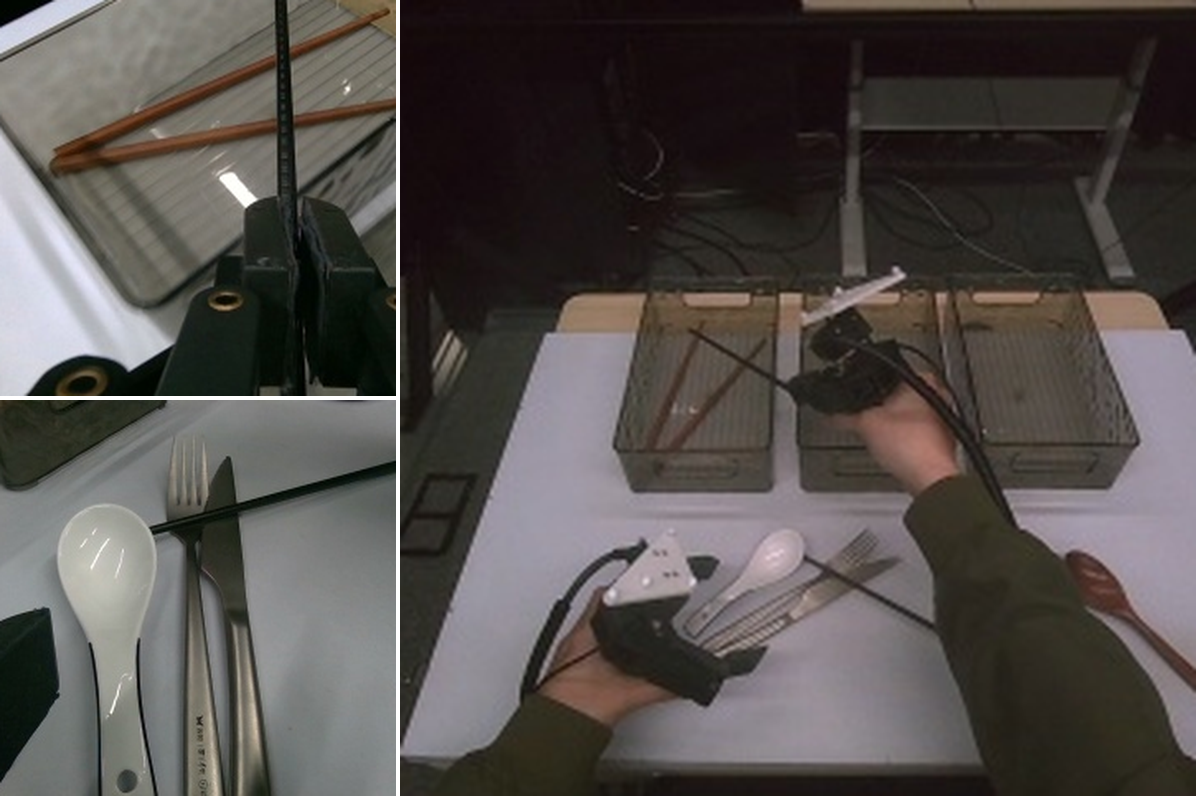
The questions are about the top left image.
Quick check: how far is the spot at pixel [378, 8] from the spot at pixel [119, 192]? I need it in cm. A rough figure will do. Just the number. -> 23
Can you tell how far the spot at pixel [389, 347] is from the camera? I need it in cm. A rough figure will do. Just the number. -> 6
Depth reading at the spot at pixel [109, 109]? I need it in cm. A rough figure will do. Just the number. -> 28
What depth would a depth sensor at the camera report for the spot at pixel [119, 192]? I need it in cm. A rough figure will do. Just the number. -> 26
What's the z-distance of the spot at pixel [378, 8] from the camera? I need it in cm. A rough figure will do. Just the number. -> 30
